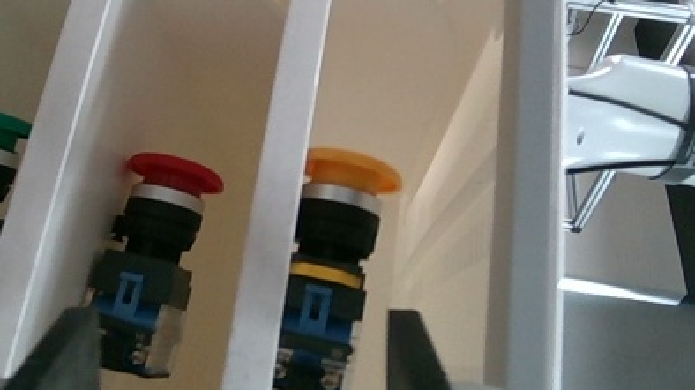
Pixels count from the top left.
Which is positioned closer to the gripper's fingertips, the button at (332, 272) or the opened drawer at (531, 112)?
The button.
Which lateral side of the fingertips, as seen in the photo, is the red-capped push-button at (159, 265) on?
Left.
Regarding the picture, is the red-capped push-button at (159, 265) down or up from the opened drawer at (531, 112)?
Down.
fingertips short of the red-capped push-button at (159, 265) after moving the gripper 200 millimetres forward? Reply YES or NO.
NO.
